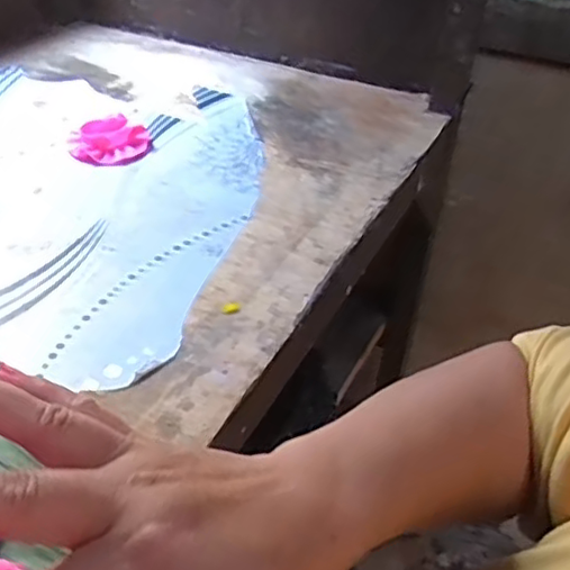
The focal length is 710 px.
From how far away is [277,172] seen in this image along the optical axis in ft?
2.04

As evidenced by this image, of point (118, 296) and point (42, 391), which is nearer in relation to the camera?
point (42, 391)

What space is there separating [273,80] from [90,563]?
64.5cm

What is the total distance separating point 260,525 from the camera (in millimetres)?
232

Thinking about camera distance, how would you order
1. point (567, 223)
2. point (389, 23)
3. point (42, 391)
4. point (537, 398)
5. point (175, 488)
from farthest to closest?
point (567, 223)
point (389, 23)
point (537, 398)
point (42, 391)
point (175, 488)

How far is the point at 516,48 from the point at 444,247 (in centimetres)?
27.4

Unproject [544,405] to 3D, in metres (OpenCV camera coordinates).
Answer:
(0.122, 0.057, 0.340)

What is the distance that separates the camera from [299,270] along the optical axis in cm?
51.1

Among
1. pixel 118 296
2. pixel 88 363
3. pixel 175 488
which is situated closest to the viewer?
pixel 175 488

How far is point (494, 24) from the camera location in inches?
27.81

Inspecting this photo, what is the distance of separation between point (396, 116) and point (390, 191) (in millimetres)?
151

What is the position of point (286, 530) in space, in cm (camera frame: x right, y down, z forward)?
(0.0, 8.0, 23.5)

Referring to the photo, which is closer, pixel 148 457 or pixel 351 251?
pixel 148 457

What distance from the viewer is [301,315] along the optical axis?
47.4cm

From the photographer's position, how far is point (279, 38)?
0.83m

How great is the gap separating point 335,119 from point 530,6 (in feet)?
0.72

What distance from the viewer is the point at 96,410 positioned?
0.27m

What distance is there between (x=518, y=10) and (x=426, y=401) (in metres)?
0.52

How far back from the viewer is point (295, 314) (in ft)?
1.55

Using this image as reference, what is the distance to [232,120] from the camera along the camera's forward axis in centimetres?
69.7

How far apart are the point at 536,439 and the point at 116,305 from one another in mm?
274

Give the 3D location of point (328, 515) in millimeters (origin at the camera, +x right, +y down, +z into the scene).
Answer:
(15, 81, 251)
